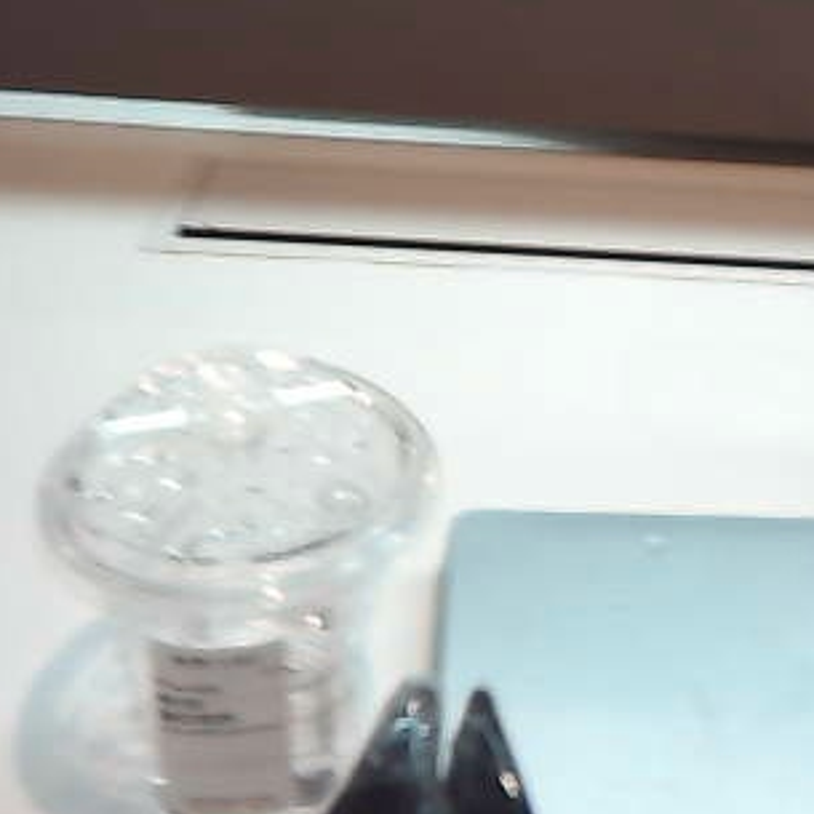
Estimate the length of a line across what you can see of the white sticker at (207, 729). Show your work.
True size: about 3.1 cm
Edge pixels: (158, 733), (286, 723)
Size in the image = sqrt((286 - 158)^2 + (733 - 723)^2) = 128 px
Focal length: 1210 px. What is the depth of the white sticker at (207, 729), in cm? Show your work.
Distance = focal length * true size / size in the image = 1210 * 3.1 / 128 = 29.3 cm
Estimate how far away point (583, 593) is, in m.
0.393
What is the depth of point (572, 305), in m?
0.595
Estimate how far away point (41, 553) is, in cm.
41.8
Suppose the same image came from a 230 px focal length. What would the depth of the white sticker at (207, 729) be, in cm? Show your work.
Distance = focal length * true size / size in the image = 230 * 3.1 / 128 = 5.6 cm
